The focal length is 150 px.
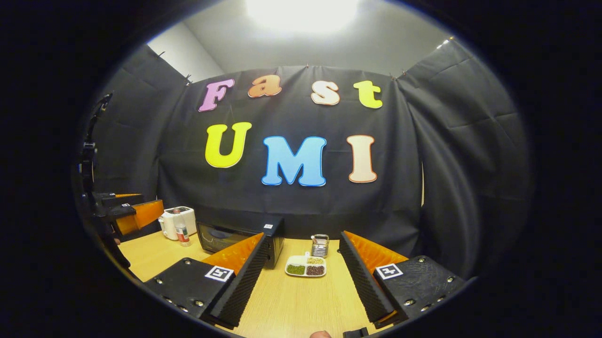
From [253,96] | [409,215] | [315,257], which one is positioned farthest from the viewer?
[253,96]

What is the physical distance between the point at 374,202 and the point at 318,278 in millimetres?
551

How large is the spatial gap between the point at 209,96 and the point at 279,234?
1242 mm

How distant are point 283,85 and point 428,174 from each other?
1161 mm

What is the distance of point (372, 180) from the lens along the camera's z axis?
0.77 meters

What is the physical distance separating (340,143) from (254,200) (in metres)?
0.59

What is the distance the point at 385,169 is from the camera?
2.546 feet

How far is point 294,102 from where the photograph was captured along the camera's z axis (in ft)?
2.80

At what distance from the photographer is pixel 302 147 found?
80.5 centimetres

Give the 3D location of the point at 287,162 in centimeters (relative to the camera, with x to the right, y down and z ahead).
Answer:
(-8.1, -6.1, 79.8)

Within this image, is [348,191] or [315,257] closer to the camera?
[315,257]

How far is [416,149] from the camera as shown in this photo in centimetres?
75.7

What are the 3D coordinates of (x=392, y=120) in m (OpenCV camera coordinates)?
(0.599, -0.387, 0.815)

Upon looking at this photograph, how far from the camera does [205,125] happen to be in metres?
0.85

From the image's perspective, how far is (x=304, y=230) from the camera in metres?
0.76

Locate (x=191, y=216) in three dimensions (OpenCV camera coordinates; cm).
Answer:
(-58.7, 26.7, 60.6)

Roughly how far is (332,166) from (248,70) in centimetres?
115.7

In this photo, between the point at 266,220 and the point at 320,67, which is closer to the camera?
the point at 266,220

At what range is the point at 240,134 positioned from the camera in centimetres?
83.9

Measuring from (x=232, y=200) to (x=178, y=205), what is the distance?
0.48 metres

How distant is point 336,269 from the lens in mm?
459

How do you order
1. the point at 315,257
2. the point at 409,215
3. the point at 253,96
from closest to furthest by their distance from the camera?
the point at 315,257 < the point at 409,215 < the point at 253,96

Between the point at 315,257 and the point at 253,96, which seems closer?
the point at 315,257
